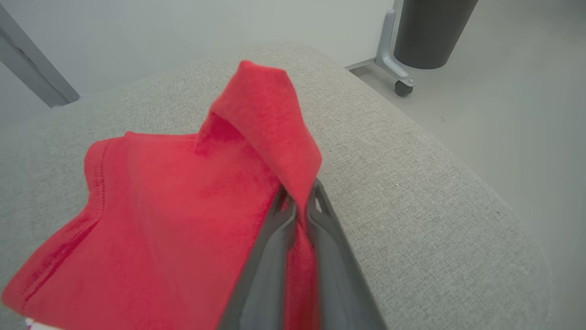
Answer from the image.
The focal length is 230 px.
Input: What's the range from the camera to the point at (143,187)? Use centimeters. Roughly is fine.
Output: Maybe 16 centimeters.
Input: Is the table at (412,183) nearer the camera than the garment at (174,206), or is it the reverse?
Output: The garment is in front.
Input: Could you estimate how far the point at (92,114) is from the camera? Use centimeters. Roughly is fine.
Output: It's about 27 centimeters away.
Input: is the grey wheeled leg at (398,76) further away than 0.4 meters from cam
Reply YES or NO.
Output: YES
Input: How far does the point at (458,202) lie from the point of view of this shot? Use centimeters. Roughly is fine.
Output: About 19 centimeters.
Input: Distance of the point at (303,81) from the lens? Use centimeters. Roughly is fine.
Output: Depth: 30 centimeters.
